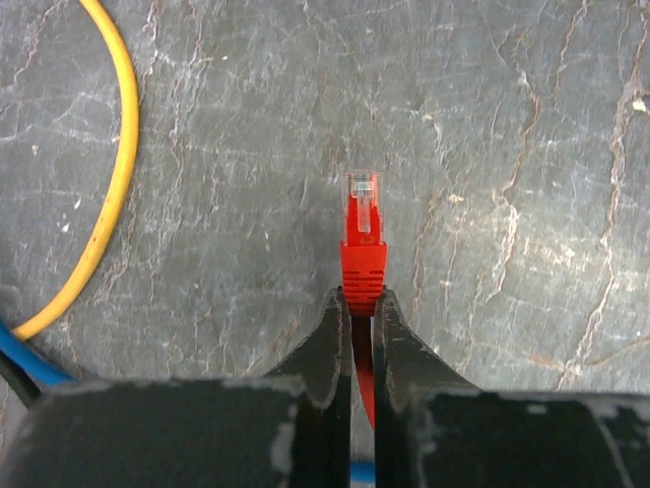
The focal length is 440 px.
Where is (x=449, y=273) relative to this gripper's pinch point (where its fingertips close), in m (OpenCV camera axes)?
(0.034, -0.008, 0.016)

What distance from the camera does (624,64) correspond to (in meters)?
0.16

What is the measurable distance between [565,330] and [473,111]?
0.298ft

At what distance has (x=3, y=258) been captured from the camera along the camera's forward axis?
0.19m

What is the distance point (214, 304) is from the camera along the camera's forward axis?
0.18m

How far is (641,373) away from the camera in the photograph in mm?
153

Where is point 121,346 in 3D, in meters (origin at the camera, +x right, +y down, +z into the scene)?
(-0.080, 0.040, 0.183)

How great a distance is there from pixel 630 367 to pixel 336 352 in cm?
13.0

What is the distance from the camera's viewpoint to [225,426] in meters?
0.03

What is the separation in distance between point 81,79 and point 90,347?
0.11 metres

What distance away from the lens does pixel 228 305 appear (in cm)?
17.7

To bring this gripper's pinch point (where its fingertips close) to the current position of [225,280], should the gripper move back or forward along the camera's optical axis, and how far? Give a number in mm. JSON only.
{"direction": "forward", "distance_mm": 29}

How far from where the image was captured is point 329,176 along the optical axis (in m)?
0.17

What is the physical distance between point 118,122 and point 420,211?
0.413 feet

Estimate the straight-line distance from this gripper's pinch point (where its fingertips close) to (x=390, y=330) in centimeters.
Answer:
4.5

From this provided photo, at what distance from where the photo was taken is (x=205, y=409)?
3.4 cm

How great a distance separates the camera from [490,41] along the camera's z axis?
0.16m

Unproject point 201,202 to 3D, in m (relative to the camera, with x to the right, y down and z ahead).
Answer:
(-0.048, -0.016, 0.179)

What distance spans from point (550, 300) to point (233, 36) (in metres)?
0.16

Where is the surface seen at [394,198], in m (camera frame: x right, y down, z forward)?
(0.027, -0.017, 0.168)

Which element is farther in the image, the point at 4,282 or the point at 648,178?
the point at 4,282

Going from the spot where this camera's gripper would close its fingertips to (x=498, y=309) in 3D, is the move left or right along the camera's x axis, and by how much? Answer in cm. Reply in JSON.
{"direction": "right", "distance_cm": 5.2}

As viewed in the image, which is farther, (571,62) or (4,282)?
(4,282)

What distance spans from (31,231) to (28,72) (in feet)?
0.21
